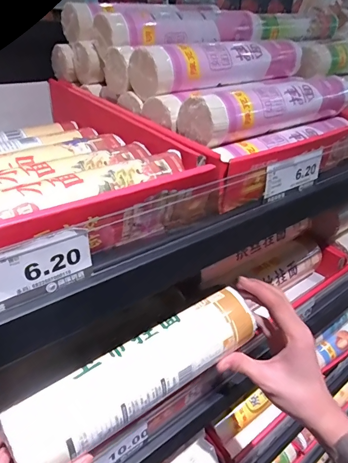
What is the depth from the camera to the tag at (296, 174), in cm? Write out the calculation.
Edge pixels: (264, 198), (322, 149)
Actual size across the view ≈ 7.6 cm
Size in the image = √((322 − 264)² + (198 − 149)²) = 76 px
Focal length ≈ 340 px
Distance from the camera = focal length × actual size ÷ size in the image = 340 × 7.6 ÷ 76 = 34.0 cm
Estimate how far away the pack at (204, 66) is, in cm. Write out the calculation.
Edge pixels: (128, 73), (301, 60)
Actual size across the view ≈ 20.4 cm
Size in the image = √((301 − 128)² + (73 − 60)²) = 173 px
Distance from the camera = focal length × actual size ÷ size in the image = 340 × 20.4 ÷ 173 = 40.1 cm
